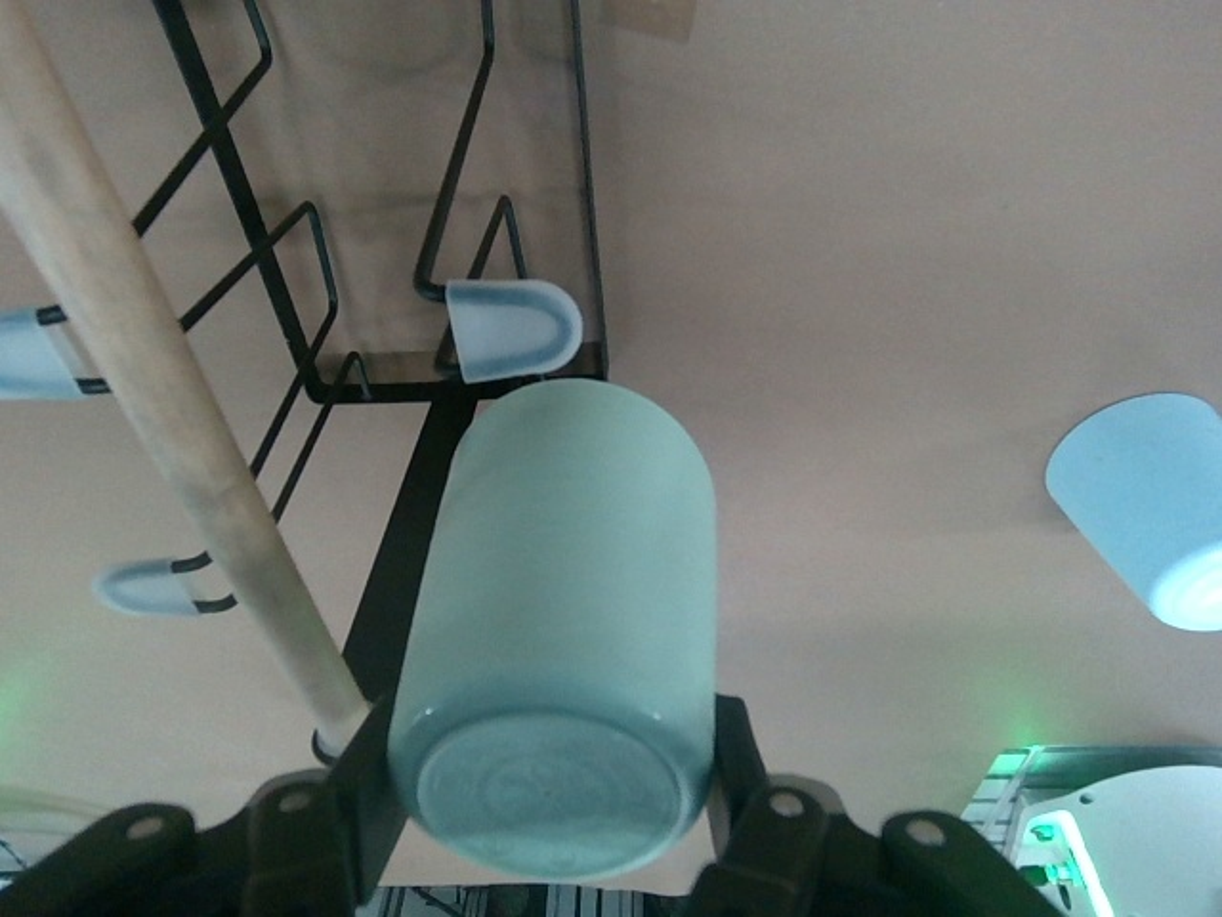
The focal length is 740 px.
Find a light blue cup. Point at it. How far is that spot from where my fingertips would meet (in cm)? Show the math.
Where the fingertips would meet: pixel (567, 730), depth ≈ 16.4 cm
Light blue cup: pixel (1148, 507), depth ≈ 30.1 cm
Ahead = object depth - fingertip depth = 30.1 - 16.4 = 13.7 cm
Right of the fingertips ≈ 23.0 cm
Down from the fingertips ≈ -4.1 cm
Straight-line distance = sqrt(ahead^2 + right^2 + down^2) = sqrt(13.7^2 + 23.0^2 + (-4.1)^2) = 27.1 cm
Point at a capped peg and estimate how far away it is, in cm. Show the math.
Location: (512, 329)
Edges: (454, 333), (580, 318)
Apparent span = sqrt((580 - 454)^2 + (333 - 318)^2) = 127 px
True span ≈ 2.4 cm
Depth = focal length * true span / apparent span = 740 * 2.4 / 127 = 14.0 cm
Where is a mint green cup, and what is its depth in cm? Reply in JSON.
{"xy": [564, 612], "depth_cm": 12.8}
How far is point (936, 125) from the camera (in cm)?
25.6
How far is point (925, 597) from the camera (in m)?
0.42
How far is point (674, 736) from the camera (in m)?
0.12
